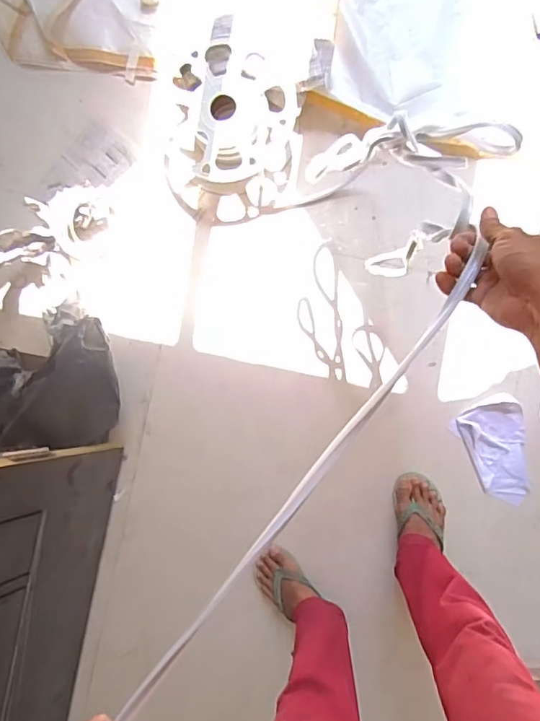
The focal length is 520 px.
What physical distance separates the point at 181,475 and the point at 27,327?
0.523 m

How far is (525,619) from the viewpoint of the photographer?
3.664 ft

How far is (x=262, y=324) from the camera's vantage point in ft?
3.944

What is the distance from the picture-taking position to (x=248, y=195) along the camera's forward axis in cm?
117.8

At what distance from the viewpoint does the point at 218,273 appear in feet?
3.941

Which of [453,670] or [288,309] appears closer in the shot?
[453,670]

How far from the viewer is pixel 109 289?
3.973ft

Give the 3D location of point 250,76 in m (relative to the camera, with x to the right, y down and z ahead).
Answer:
(-0.041, -0.602, 1.095)

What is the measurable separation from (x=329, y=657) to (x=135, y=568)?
1.682 feet

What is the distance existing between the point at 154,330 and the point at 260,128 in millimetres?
502

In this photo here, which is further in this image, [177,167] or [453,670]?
[177,167]

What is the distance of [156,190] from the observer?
47.05 inches

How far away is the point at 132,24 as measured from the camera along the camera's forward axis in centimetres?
120.2

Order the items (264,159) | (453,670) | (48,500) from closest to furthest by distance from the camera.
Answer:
(453,670)
(48,500)
(264,159)

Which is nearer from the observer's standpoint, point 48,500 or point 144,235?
point 48,500

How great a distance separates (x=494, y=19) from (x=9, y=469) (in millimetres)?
1379

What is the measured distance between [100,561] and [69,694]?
11.92 inches

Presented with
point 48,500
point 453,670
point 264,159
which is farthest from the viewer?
point 264,159

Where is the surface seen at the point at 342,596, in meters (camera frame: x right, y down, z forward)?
(0.169, 0.547, 1.220)

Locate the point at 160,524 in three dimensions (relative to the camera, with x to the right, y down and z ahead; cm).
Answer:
(-25.9, 38.6, 122.9)

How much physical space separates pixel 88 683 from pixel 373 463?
856 millimetres

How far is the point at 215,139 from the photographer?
1.099 m

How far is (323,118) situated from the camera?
1.144m
